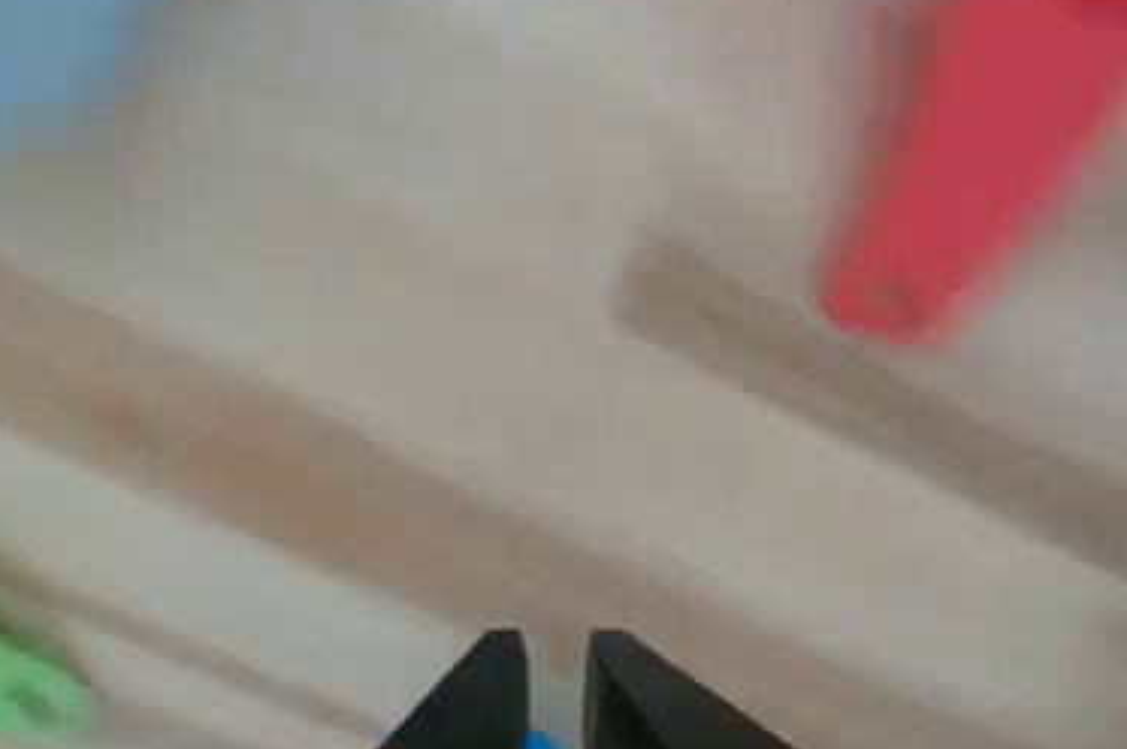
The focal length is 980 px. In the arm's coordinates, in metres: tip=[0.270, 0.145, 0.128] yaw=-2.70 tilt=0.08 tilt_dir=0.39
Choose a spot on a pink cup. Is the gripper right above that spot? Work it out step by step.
Pink cup: pixel (1013, 110)
Going straight down, the gripper lands at: (557, 389)
Offset right in the picture ~ 0.089 m
Offset up in the picture ~ 0.063 m
Picture right, in the arm's axes = (cos(yaw), sin(yaw)) = (cos(-2.70), sin(-2.70)) = (-0.904, -0.427)
Picture up, in the arm's axes = (-sin(yaw), cos(yaw)) = (0.427, -0.904)
Move = offset right * picture right + offset up * picture up = 0.089 * (-0.904, -0.427) + 0.063 * (0.427, -0.904) = (-0.054, -0.095) m
Target = tip + move = (0.270, 0.145) + (-0.054, -0.095) = (0.216, 0.050) m
Distance to move = sqrt((-0.054)**2 + (-0.095)**2) = 0.109 m
Lined up (within 0.02 m)? 0.109 >= 0.02, so no
